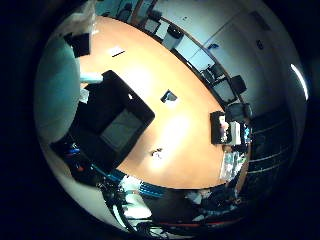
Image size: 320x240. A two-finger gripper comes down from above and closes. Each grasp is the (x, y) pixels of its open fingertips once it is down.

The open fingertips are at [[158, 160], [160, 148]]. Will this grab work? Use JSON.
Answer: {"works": true}

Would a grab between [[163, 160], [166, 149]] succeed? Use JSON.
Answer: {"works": false, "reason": "slips"}

